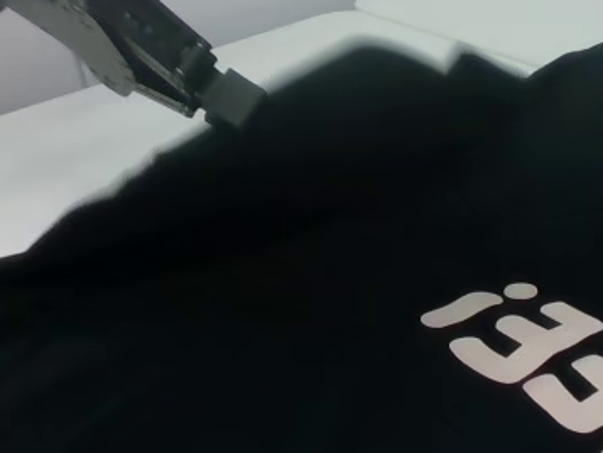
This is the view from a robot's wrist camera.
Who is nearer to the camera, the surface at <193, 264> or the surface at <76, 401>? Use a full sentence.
The surface at <193, 264> and the surface at <76, 401> differ in depth, and the closer of them is the surface at <76, 401>.
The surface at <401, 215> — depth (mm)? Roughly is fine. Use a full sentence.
Along the camera's viewing axis, the surface at <401, 215> is 493 mm out.
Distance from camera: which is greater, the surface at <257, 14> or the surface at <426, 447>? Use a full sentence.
In terms of distance to the camera, between the surface at <257, 14> and the surface at <426, 447> the larger belongs to the surface at <257, 14>.
